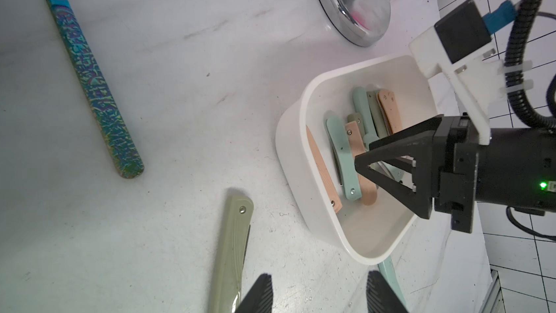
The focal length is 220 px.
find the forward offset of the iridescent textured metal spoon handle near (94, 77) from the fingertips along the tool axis 3.2 in
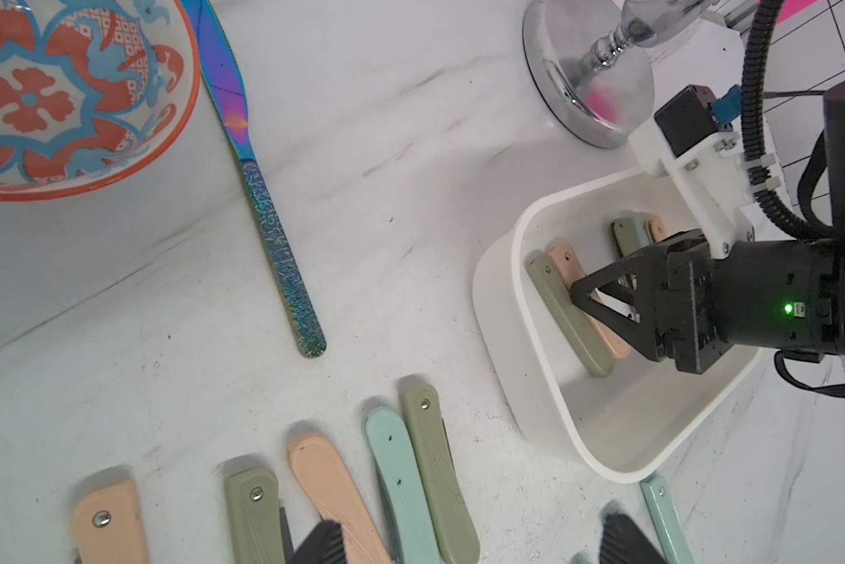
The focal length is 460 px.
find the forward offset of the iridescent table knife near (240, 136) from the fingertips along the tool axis 7.5 in
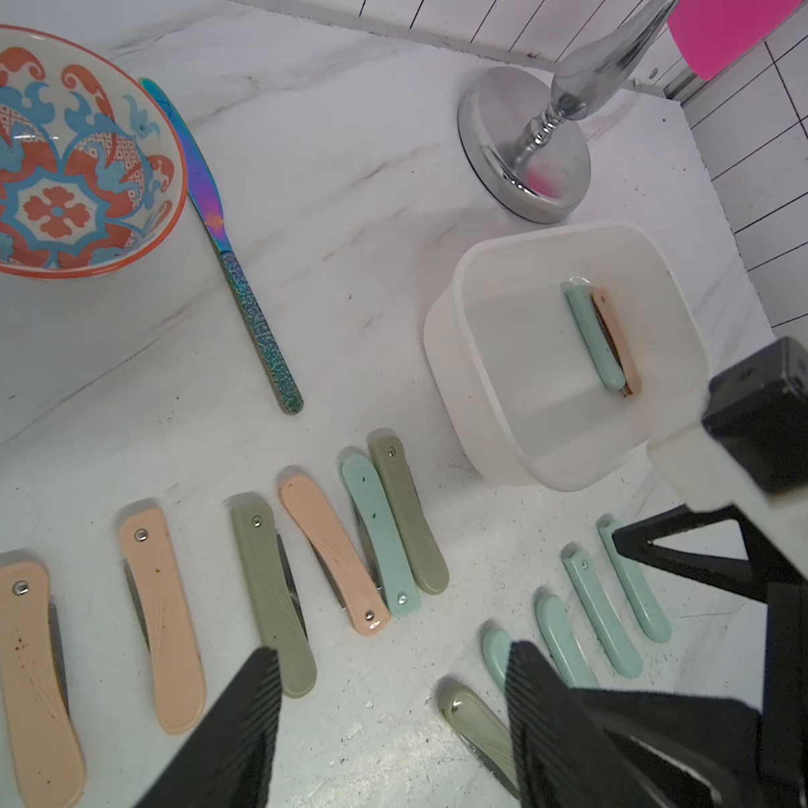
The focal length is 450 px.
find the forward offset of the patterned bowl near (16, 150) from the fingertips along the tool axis 8.1 in
